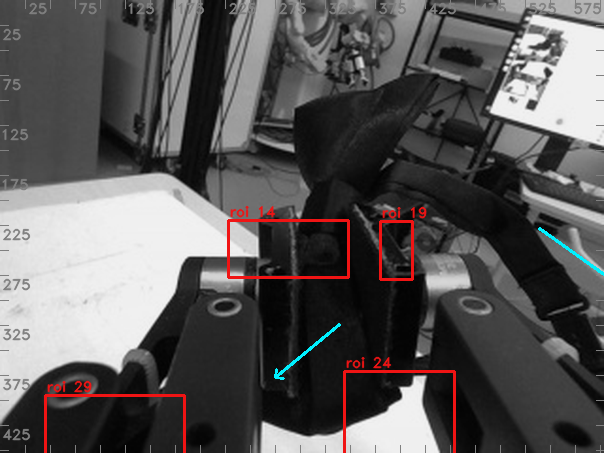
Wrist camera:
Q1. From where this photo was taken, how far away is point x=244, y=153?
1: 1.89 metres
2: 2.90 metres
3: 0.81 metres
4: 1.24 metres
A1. 2

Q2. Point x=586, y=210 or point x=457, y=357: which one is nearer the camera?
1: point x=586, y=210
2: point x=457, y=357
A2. 2

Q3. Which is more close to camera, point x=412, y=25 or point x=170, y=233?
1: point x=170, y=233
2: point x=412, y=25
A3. 1

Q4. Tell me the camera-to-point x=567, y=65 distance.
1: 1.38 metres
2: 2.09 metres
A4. 1

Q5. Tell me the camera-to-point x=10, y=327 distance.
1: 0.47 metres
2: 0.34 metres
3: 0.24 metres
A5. 2

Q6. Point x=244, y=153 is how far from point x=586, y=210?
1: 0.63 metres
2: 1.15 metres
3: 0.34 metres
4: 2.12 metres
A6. 4

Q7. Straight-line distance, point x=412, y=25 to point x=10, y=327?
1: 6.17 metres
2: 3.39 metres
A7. 2

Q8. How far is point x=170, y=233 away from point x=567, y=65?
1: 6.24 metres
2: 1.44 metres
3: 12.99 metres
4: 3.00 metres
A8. 2

